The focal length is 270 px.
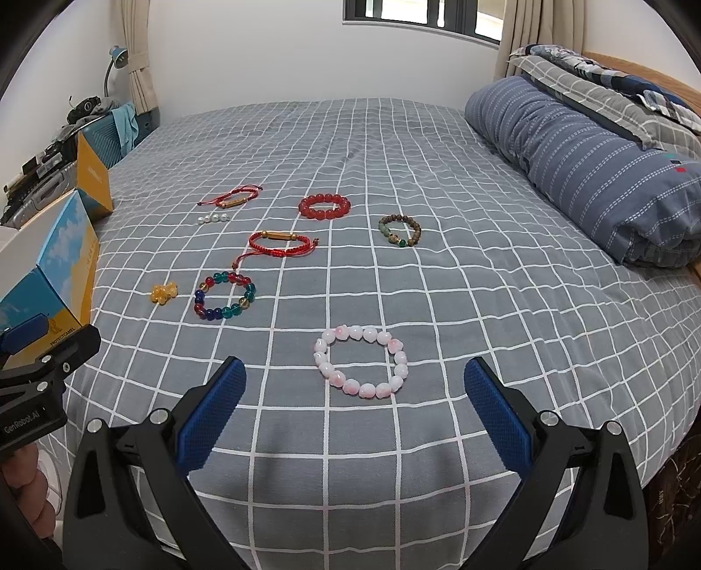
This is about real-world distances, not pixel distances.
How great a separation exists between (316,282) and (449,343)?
14.1 centimetres

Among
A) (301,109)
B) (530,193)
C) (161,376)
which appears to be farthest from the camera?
(301,109)

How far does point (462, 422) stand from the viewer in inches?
6.82

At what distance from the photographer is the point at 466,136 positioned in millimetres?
792

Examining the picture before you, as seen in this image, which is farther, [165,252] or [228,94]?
[228,94]

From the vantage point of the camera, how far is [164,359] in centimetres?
19.4

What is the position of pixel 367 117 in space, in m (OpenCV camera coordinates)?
(0.032, -0.597, 0.828)

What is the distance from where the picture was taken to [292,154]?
0.60m

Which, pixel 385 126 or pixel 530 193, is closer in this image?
pixel 530 193

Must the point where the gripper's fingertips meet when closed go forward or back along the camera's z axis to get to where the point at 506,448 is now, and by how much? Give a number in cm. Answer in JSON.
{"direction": "back", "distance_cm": 6.2}

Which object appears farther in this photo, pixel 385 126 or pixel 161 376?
pixel 385 126

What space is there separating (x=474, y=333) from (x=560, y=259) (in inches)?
8.31

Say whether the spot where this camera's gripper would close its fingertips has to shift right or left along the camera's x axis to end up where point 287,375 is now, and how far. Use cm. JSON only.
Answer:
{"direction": "left", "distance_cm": 5.7}

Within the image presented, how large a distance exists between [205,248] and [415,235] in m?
0.27

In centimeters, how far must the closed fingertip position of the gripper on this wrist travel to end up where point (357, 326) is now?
10.2

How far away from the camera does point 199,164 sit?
0.59m

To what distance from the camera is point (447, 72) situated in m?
0.85

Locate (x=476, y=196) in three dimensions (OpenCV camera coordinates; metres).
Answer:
(0.221, -0.166, 0.452)

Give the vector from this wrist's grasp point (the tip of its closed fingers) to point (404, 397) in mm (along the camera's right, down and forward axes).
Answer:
(34, 49, 61)

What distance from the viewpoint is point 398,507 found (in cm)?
12.9

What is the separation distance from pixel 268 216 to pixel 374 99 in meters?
0.91

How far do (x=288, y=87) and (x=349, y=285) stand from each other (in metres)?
1.13

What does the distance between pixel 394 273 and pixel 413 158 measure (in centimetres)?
44.8

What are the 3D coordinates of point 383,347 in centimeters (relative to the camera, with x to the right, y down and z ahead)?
(2.1, 5.2, 22.2)

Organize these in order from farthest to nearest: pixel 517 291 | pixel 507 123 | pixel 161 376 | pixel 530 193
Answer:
pixel 507 123, pixel 530 193, pixel 517 291, pixel 161 376

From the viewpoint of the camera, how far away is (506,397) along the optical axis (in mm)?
78

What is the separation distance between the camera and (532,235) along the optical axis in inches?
13.60
